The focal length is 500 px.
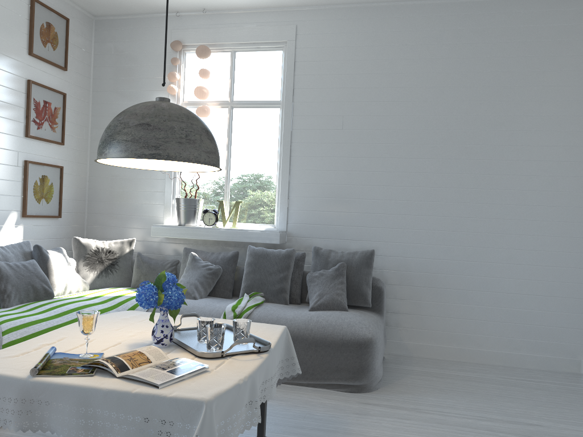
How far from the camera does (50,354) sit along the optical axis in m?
2.11

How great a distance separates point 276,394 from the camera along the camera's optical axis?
390 centimetres

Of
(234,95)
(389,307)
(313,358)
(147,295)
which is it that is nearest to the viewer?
(147,295)

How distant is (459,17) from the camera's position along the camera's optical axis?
16.9 ft

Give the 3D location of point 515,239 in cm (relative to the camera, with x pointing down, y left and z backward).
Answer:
(12, -224, -505)

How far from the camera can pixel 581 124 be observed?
491cm

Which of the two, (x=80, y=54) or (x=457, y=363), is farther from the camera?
(x=80, y=54)

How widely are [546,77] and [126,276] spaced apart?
4772mm

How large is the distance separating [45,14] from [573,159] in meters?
5.56

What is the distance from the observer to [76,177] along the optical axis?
593 cm

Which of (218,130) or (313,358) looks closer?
(313,358)

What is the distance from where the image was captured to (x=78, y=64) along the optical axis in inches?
231

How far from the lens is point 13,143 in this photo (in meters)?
4.97

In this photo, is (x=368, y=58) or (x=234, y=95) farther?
(x=234, y=95)

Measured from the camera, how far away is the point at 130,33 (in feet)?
19.7

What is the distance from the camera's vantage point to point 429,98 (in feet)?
17.1

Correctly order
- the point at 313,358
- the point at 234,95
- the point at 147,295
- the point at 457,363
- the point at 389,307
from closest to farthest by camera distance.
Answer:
the point at 147,295
the point at 313,358
the point at 457,363
the point at 389,307
the point at 234,95

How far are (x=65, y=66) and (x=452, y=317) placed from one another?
16.4 feet

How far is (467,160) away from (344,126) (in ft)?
4.35

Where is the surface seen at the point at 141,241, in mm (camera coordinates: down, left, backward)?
(165, 1776, -5977)

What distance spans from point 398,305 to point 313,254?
1.08 m

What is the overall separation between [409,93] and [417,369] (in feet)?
9.16

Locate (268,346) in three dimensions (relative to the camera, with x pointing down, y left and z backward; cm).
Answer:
(58, 11, -244)
